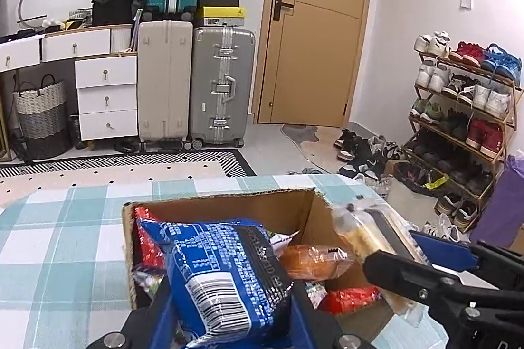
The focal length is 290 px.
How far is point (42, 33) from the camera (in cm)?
148.0
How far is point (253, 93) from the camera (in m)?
2.433
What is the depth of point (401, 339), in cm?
33.8
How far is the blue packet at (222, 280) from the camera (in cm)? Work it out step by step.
True span ≈ 4.7 cm
Edge pixels: (172, 292), (281, 267)
Span in the image = √((281 - 172)² + (292 - 267)²) = 112 px
Distance from the camera = focal length × true span / span in the image = 290 × 4.7 / 112 = 12.2 cm
